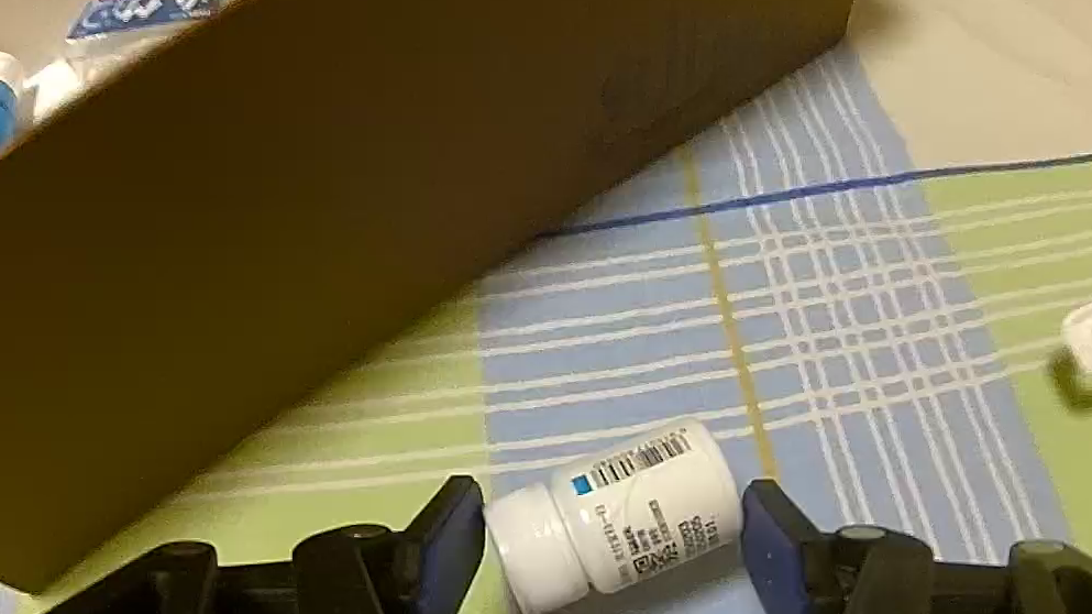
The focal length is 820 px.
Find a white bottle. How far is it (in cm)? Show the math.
Pixel: (609, 522)
Opposite edges: (501, 562), (731, 475)
Size in pixels = sqrt((731 - 501)**2 + (562 - 475)**2) = 246 px
Physical size ~ 4.4 cm
Depth = focal length * physical size / size in pixels = 820 * 4.4 / 246 = 14.7 cm
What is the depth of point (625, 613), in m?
0.18
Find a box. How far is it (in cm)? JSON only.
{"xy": [4, 368], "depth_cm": 13.3}
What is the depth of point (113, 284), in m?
0.14
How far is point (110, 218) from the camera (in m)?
0.14
